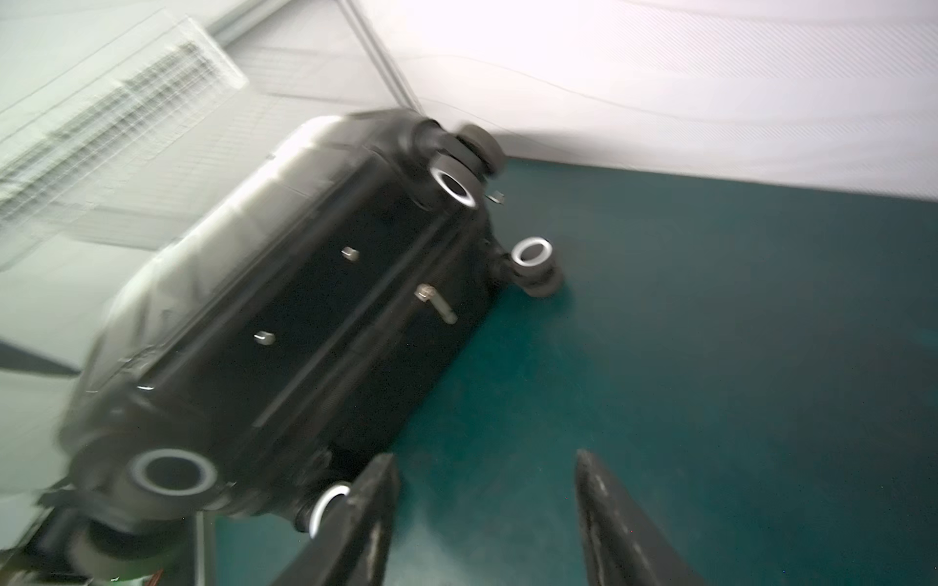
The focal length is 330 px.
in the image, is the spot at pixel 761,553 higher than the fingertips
No.
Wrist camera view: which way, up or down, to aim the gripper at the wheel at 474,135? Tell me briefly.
Up, toward the wheel at 474,135.
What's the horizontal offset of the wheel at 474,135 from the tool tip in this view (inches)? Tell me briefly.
From here, 0.1 inches left.
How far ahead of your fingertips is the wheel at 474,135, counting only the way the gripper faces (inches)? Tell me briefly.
11.8 inches more.
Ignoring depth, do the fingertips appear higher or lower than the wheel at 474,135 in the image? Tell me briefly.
The fingertips are lower in the image.
